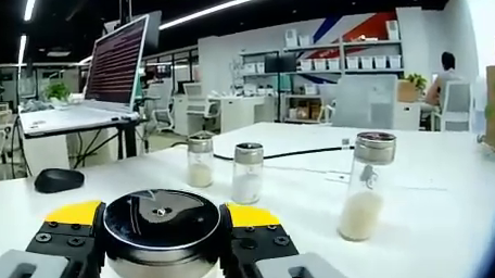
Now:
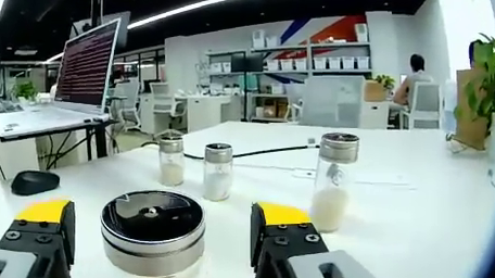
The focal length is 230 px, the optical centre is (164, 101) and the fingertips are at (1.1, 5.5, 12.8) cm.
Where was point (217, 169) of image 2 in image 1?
[247, 171]
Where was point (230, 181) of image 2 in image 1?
[260, 184]
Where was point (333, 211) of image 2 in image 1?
[366, 216]
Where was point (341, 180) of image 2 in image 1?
[375, 184]
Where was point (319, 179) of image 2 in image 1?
[353, 182]
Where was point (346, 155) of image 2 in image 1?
[383, 156]
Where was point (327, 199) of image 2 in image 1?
[360, 203]
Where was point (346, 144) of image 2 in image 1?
[383, 144]
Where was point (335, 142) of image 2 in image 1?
[372, 141]
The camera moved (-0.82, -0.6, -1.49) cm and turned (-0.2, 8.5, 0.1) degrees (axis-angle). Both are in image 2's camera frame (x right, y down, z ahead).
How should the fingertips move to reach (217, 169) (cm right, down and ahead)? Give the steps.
In image 1: (247, 171)
Lens distortion: small
Corrected for the turn = (247, 171) rotated by (0.2, -8.5, -0.1) degrees = (210, 167)
Disparity in x = 210 - 217 = -7 px, too small to triangulate
Depth by eye ≈ 33.8 cm
Right of the camera ≈ 8.3 cm
Down from the camera ≈ 10.6 cm
Offset = (right, down, depth) - fingertips = (8.3, 10.6, 33.8) - (1.1, 5.5, 12.8) = (7.2, 5.1, 21.0) cm
Between the fingers? no
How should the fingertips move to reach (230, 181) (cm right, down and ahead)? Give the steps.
In image 1: (260, 184)
Lens distortion: too large to triangulate
Depth by eye ≈ 34.6 cm
Right of the camera ≈ 10.8 cm
Down from the camera ≈ 13.1 cm
Offset = (right, down, depth) - fingertips = (10.8, 13.1, 34.6) - (1.1, 5.5, 12.8) = (9.7, 7.6, 21.8) cm
Between the fingers? no
